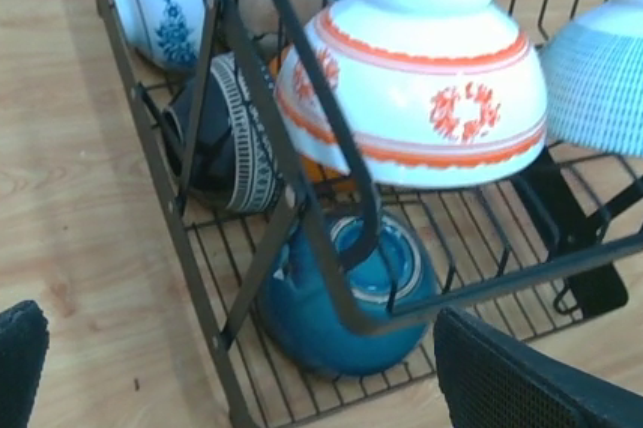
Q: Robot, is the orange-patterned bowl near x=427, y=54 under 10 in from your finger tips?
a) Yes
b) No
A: a) Yes
